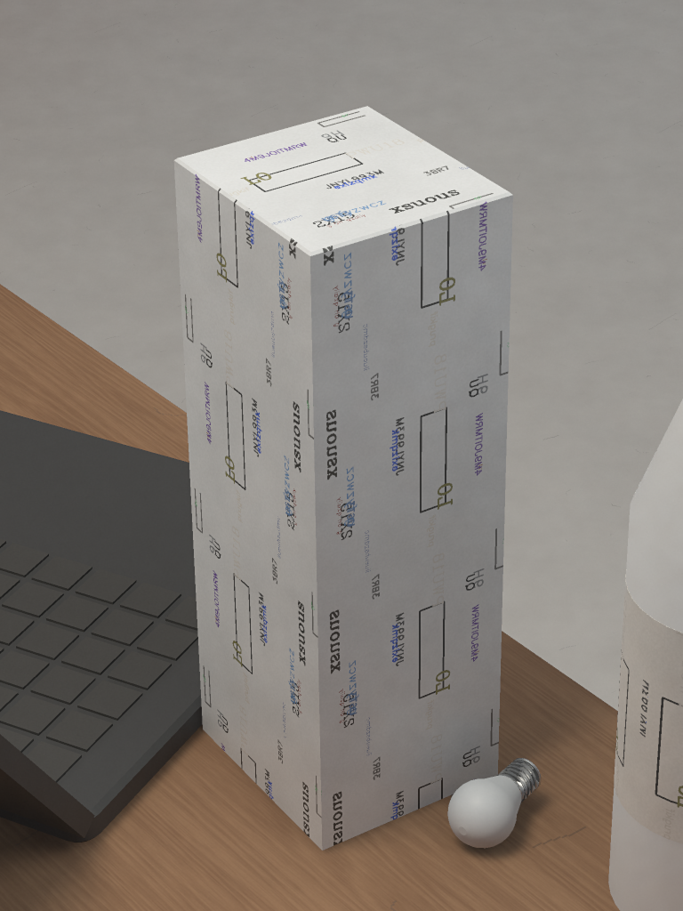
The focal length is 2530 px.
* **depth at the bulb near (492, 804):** 80 cm.
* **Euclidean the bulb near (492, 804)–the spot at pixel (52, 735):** 15 cm.
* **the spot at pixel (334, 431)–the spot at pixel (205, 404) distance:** 7 cm.
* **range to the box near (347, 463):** 74 cm.
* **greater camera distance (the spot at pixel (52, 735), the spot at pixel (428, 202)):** The spot at pixel (52, 735).
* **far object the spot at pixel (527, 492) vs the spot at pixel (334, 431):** The spot at pixel (527, 492).
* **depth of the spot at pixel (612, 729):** 86 cm.
